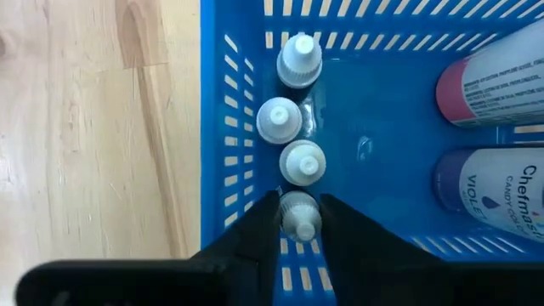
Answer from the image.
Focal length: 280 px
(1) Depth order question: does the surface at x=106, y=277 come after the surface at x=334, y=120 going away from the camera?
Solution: nope
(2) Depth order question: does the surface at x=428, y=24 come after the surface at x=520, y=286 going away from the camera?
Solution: yep
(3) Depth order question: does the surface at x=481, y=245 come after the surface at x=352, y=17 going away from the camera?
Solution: yep
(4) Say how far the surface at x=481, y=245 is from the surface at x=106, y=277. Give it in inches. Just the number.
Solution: 6.3
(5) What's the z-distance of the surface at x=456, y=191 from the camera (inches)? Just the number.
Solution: 4.8
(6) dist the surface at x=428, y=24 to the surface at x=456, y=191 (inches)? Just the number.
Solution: 2.9
